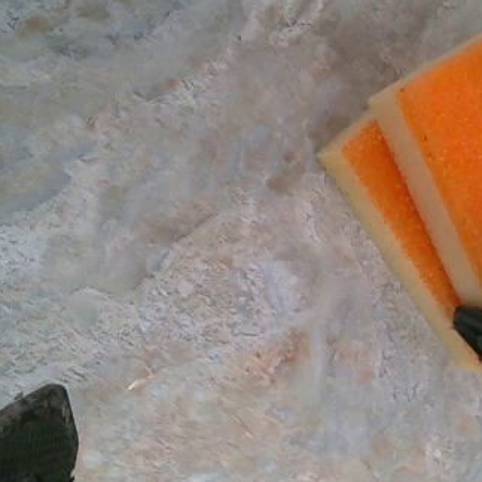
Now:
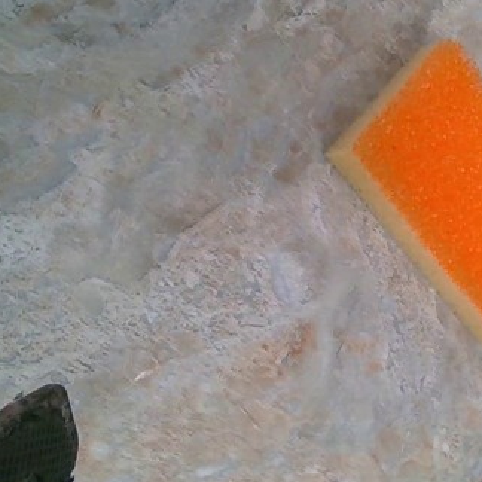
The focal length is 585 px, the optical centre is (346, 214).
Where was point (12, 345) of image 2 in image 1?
[6, 355]
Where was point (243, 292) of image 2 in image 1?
[236, 301]
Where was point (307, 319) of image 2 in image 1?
[300, 327]
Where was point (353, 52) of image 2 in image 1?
[347, 62]
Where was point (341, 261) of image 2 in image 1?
[334, 269]
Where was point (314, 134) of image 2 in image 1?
[308, 144]
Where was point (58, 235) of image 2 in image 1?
[52, 246]
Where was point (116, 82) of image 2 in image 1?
[111, 93]
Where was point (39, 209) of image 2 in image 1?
[33, 220]
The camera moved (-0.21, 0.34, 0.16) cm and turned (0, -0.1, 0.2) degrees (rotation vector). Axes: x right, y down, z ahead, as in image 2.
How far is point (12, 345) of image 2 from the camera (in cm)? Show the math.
Same point in image 1: (6, 355)
Lens distortion: small
With the camera's turn undone = (6, 355) rotated by (0, 0.1, -0.2) degrees = (8, 356)
Parallax in y = 356 - 345 = 11 px
Pixels from centre = 356 - 214 = 142 px
Depth = (focal length * move down - pixels from centre * move ahead) / parallax = (585 * 0.34 - 142 * 0.16) / 11 = (198.9 - 22.72) / 11 = 176.18 / 11 = 16.0 cm
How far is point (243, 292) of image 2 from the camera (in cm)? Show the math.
Same point in image 1: (236, 301)
Lens distortion: small
With the camera's turn undone = (236, 301) rotated by (0, 0.1, -0.2) degrees = (237, 301)
Parallax in y = 301 - 292 = 9 px, too small to triangulate
Depth ~ 19.4 cm
